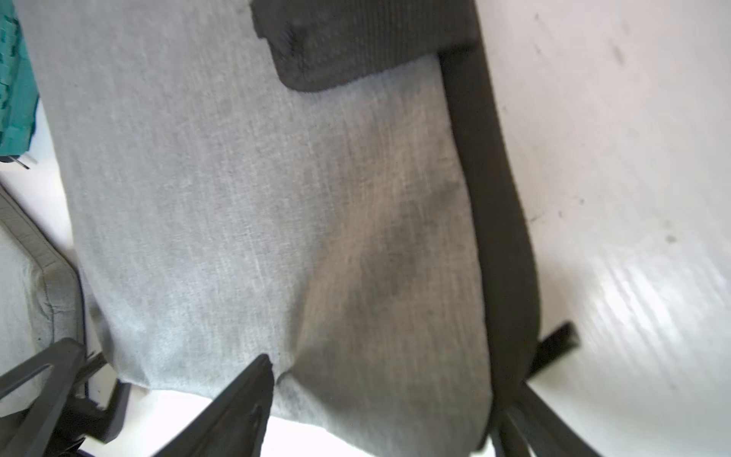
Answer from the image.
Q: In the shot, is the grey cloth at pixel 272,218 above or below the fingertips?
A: above
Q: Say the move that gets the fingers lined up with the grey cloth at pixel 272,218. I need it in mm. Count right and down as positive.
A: (-38, -46)
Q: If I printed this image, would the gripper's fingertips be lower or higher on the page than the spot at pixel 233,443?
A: higher
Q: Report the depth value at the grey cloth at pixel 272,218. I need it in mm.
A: 100
